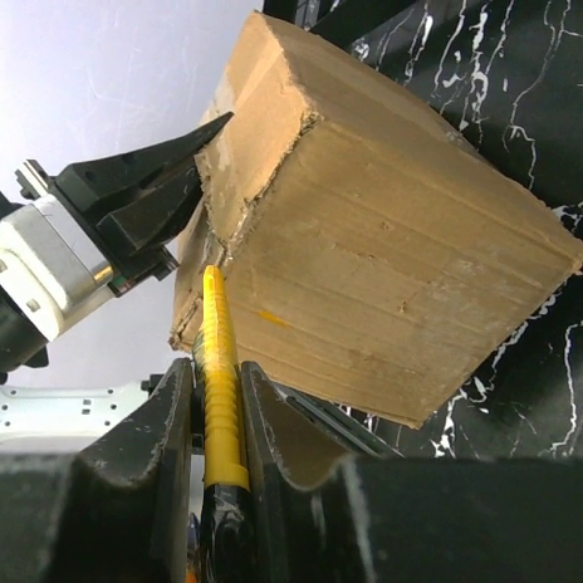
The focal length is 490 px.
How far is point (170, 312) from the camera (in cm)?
85.4
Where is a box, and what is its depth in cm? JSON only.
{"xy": [382, 258], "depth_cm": 24.2}
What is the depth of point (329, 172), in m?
0.214
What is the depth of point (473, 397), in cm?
33.6
